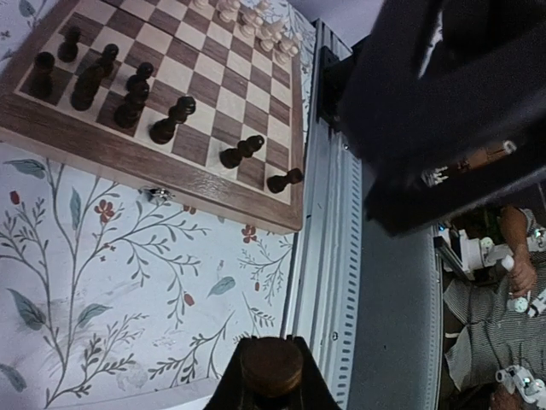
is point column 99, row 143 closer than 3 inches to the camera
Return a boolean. False
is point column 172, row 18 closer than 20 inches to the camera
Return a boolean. True
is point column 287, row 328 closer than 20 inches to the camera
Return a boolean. True
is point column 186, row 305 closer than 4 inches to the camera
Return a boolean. False
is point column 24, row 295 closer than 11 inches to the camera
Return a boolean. True
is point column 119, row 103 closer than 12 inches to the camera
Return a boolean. True
